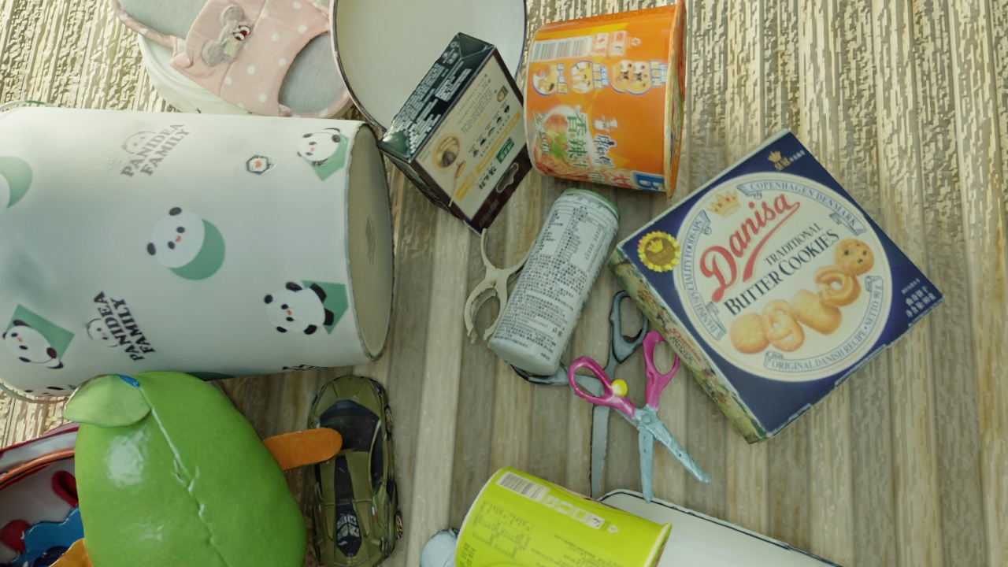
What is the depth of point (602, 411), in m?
0.568
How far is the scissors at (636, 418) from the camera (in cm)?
55.2
